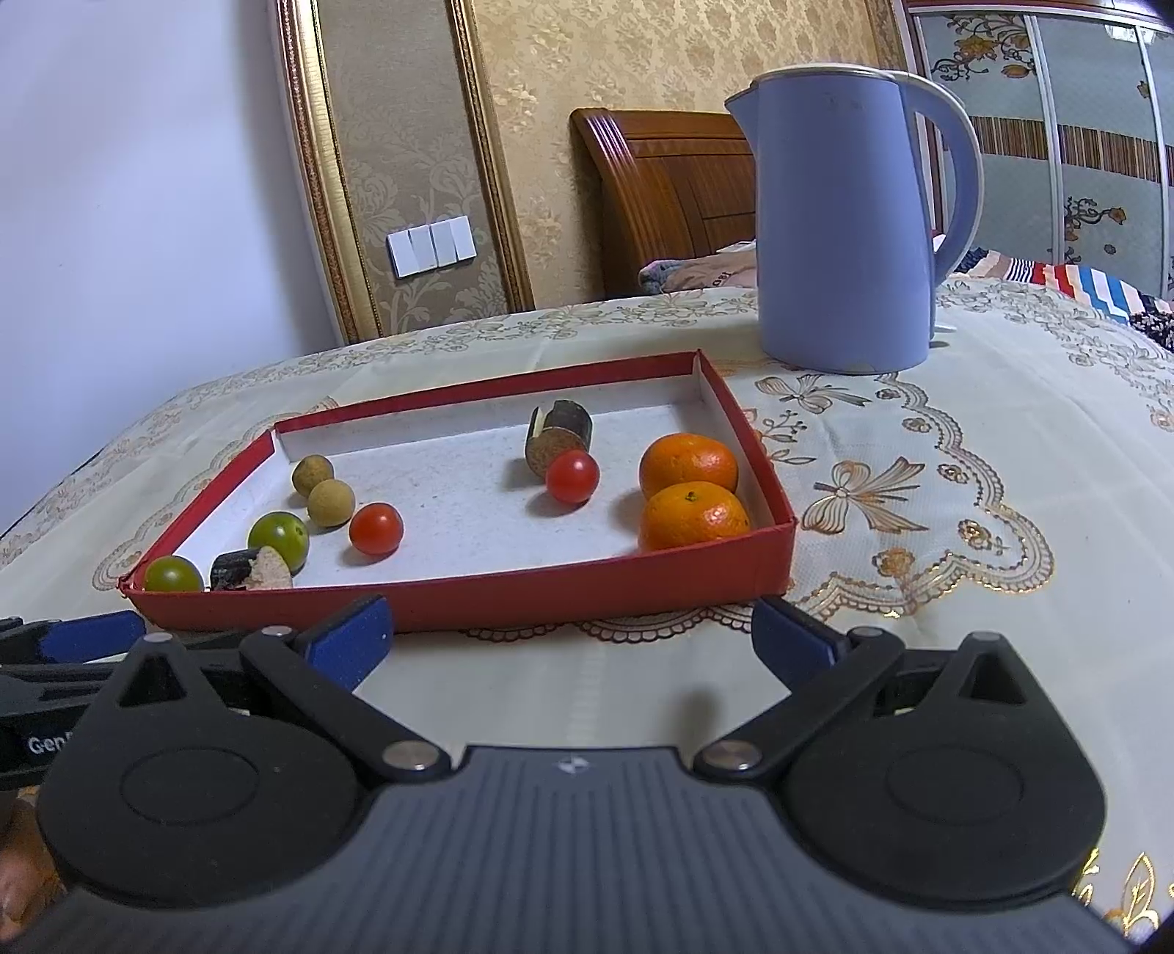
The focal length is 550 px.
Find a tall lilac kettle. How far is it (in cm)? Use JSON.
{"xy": [850, 266], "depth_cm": 33.5}
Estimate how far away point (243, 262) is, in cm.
86.8
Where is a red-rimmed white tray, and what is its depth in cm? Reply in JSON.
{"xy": [491, 555], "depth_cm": 24.8}
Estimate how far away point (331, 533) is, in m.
0.289
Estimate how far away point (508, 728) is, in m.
0.166
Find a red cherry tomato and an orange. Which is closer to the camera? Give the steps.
Red cherry tomato: at (572, 475), depth ≈ 26.1 cm
Orange: at (695, 511), depth ≈ 19.7 cm
Compare the depths: 19.7 < 26.1
Closer to the camera: orange
